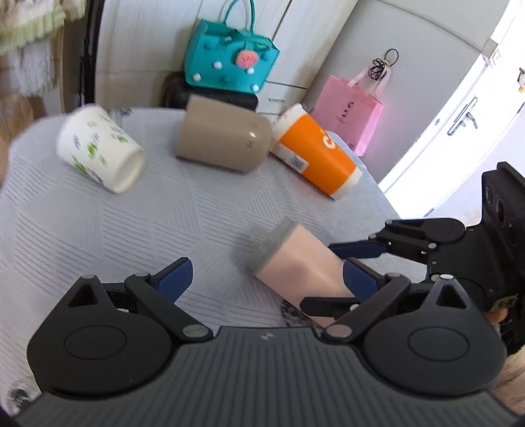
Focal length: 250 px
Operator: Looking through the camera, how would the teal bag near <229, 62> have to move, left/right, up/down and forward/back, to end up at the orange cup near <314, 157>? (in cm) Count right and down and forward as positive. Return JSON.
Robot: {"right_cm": 18.4, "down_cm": 39.7, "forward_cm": -38.1}
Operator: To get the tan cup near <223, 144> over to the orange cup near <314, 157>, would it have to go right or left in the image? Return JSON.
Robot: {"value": "right"}
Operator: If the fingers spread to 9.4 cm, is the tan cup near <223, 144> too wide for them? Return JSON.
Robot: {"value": false}
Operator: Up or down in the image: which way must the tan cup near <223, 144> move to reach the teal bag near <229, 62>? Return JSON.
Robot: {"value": "up"}
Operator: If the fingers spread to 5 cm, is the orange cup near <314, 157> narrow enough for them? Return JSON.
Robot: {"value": false}
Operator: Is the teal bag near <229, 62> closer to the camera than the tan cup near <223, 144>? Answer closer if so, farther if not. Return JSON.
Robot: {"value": "farther"}
